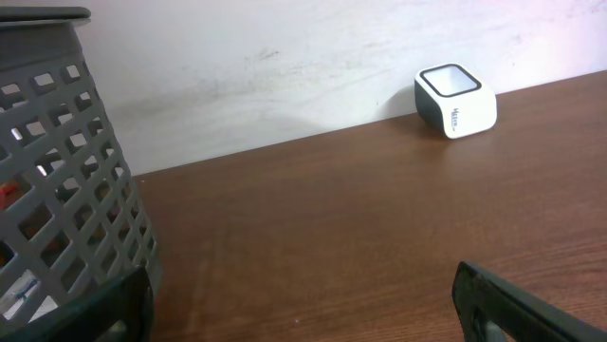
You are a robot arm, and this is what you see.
Q1. For the grey basket seen at (79, 234), what's the left/right correction for the gripper?
A1. Probably 15.1 centimetres to the left.

Q2. Along the approach direction, how far is the grey basket seen at (79, 234) past the fingertips?
A2. I'd say 9.5 centimetres.

